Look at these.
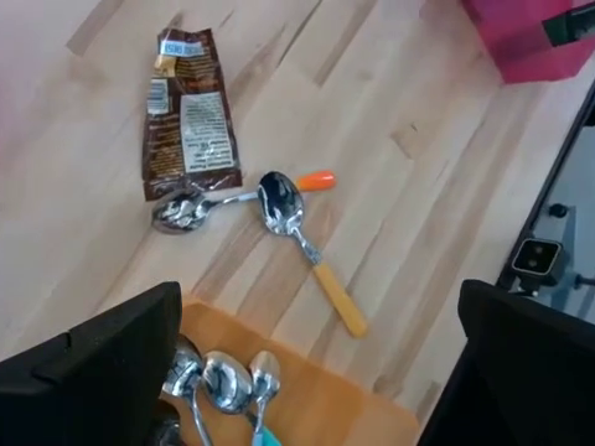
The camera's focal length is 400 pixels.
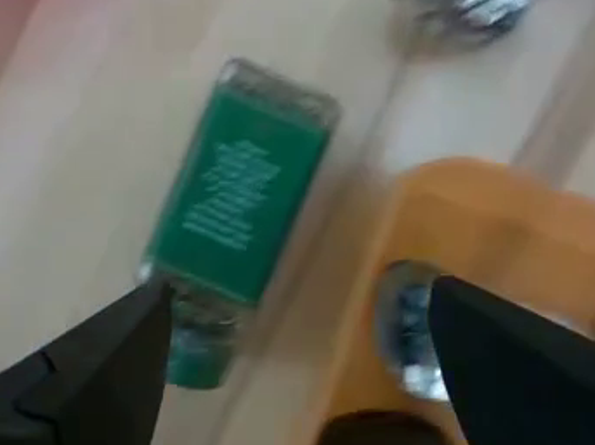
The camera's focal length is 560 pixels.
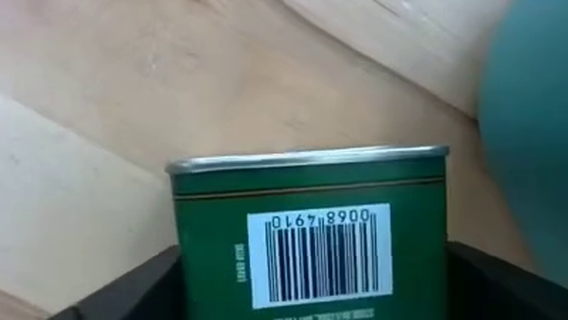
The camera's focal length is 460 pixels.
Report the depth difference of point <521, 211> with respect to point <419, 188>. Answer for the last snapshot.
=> 2.7 cm farther.
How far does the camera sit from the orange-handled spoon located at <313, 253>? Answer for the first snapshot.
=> Depth: 36.7 cm.
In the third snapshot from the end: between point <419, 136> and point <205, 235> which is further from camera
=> Point <419, 136> is more distant.
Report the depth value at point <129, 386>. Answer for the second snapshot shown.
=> It's 8.0 cm away.
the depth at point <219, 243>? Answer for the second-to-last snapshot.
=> Maybe 17.9 cm.
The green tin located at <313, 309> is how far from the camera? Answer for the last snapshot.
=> The green tin located at <313, 309> sits about 9.3 cm away.
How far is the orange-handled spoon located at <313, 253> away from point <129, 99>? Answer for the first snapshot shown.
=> They're about 19.8 cm apart.
